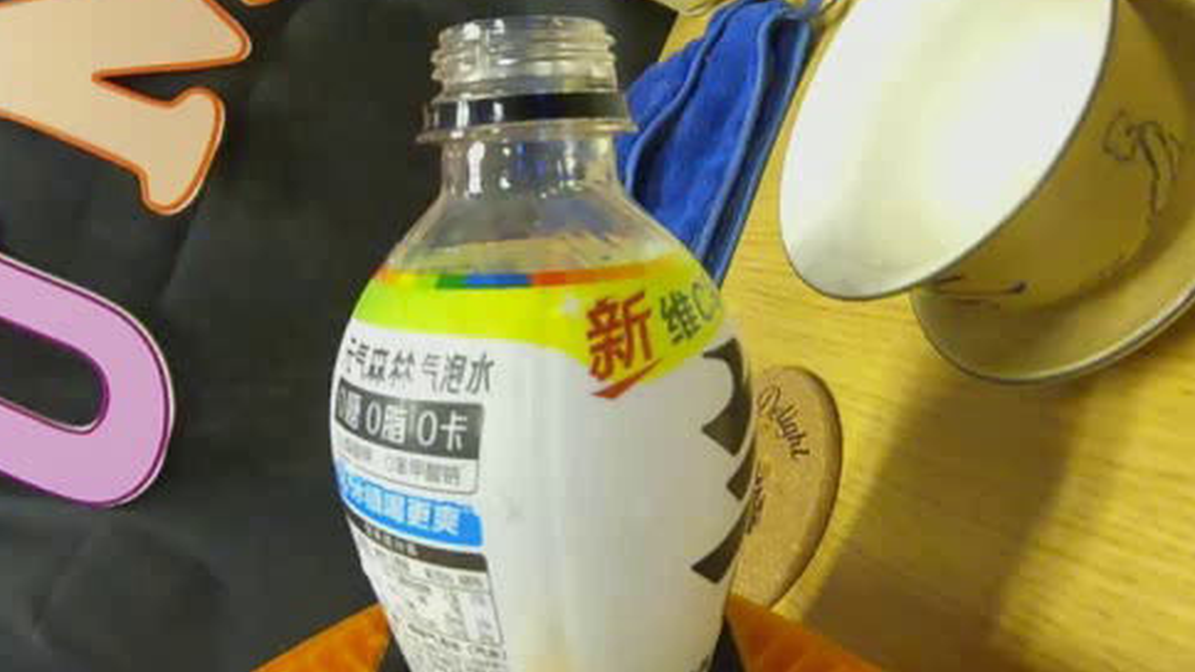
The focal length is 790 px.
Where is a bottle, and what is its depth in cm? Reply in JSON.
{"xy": [537, 361], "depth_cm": 8.4}
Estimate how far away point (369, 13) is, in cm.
66.6
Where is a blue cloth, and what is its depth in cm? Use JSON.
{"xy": [714, 95], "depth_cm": 32.8}
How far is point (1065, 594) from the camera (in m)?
0.094
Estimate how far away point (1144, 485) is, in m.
0.090
